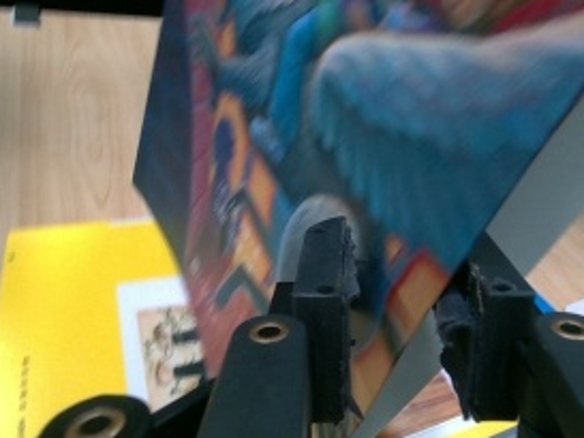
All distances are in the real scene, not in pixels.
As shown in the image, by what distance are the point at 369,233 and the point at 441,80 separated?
35 mm

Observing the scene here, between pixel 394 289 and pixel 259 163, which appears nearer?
pixel 394 289

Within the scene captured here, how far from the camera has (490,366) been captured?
0.07 metres

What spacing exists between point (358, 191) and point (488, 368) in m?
0.05

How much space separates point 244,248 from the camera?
15.7cm

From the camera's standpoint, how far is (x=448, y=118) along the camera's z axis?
0.08 metres

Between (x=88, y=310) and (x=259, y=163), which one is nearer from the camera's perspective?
(x=259, y=163)

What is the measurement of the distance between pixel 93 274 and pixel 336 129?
13.3cm

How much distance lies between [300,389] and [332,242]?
40mm

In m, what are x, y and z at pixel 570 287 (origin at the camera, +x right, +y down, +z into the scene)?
(0.194, 0.048, 0.300)

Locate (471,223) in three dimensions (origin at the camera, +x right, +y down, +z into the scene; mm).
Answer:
(31, 1, 77)

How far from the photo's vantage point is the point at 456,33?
87mm

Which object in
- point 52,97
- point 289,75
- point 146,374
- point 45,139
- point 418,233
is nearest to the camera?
point 418,233

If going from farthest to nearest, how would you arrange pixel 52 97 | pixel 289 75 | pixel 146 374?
pixel 52 97, pixel 146 374, pixel 289 75

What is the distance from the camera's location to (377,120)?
0.10 metres

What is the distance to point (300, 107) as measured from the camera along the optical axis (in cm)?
12.8

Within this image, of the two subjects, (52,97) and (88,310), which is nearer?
(88,310)

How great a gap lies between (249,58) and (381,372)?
0.363ft

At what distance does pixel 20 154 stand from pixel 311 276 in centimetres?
31.0

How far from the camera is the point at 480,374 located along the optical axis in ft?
0.24

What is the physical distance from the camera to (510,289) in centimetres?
6.9

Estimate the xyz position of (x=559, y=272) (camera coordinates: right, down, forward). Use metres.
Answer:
(0.192, 0.038, 0.311)

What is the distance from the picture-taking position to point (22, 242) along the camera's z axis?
0.680 feet
